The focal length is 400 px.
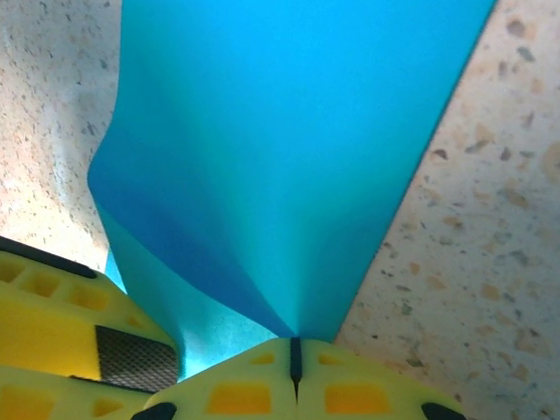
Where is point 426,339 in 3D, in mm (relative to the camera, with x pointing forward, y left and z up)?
(75, -28, -25)

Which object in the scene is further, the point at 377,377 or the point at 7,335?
the point at 7,335

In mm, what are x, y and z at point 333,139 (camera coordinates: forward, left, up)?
(77, -10, 14)

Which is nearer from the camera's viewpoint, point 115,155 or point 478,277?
point 478,277

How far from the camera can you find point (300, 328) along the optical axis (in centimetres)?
9.5

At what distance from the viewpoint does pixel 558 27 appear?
5.0cm

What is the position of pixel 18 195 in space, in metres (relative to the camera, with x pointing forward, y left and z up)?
(0.215, 0.141, 0.008)

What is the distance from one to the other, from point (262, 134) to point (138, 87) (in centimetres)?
5.0

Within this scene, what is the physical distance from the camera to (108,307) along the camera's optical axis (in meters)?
0.11

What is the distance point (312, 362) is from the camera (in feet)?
0.25

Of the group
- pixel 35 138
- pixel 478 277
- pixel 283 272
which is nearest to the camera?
pixel 478 277

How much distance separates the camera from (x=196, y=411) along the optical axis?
0.199 ft

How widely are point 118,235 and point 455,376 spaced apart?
4.80 inches

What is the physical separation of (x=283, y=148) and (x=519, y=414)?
67 mm

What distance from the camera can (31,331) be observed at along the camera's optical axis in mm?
98

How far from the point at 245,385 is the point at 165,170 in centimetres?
7.0

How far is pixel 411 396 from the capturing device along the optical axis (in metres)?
0.06

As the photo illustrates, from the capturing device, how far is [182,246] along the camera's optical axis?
0.12 metres

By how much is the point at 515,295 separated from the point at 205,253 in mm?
79

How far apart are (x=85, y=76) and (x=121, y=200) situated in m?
0.04

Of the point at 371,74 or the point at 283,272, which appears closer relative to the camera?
the point at 371,74

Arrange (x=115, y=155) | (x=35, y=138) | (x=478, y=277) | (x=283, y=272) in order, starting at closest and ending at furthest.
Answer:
(x=478, y=277) < (x=283, y=272) < (x=115, y=155) < (x=35, y=138)

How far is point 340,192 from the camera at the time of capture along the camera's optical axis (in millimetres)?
79
